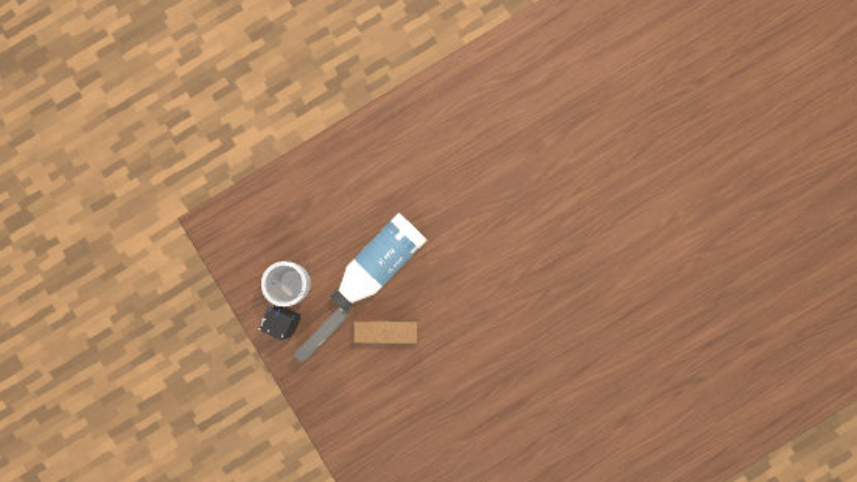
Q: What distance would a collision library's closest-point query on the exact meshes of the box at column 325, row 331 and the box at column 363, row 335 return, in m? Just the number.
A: 0.010
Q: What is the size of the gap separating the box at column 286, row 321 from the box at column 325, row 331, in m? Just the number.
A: 0.020
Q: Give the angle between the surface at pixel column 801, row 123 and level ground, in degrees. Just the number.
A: 0
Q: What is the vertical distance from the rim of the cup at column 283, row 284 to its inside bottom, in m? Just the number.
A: 0.074
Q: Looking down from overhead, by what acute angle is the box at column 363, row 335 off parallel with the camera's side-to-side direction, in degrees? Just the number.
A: 1
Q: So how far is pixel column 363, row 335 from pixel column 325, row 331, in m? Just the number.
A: 0.052
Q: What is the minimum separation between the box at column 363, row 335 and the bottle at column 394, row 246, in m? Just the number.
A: 0.015
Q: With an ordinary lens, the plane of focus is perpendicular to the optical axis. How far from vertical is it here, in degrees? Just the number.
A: 88
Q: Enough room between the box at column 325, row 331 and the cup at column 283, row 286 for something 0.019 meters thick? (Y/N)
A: Y
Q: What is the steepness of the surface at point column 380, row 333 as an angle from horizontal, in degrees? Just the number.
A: 0
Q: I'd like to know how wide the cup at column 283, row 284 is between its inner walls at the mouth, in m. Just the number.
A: 0.046
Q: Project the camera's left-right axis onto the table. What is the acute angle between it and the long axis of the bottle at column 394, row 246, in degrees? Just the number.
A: 46
